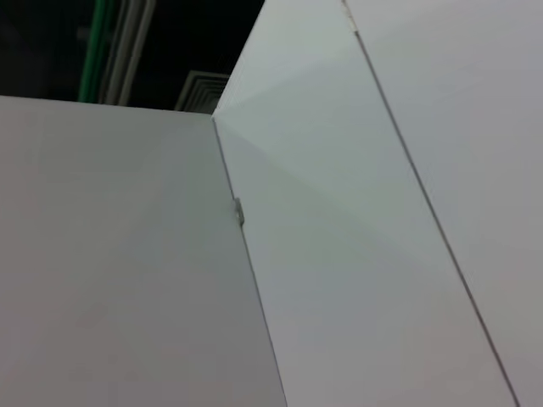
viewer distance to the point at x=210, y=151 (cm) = 90
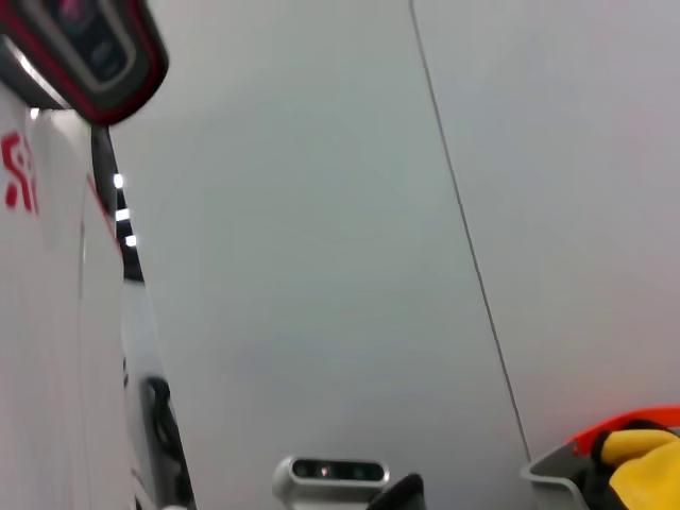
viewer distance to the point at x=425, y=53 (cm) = 81
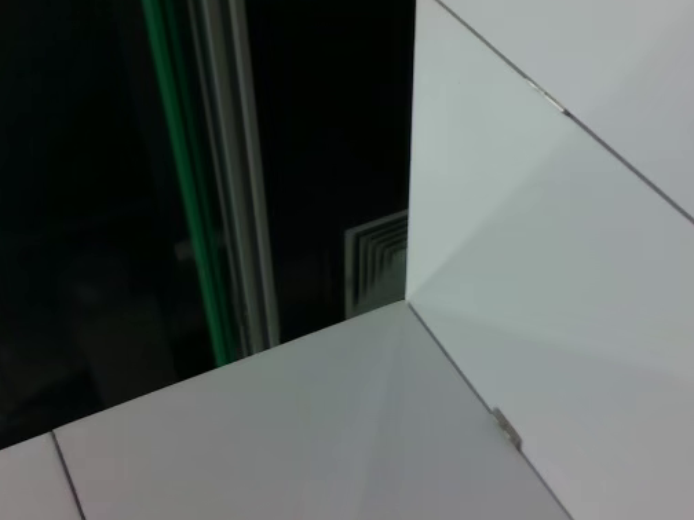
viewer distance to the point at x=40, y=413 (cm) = 275
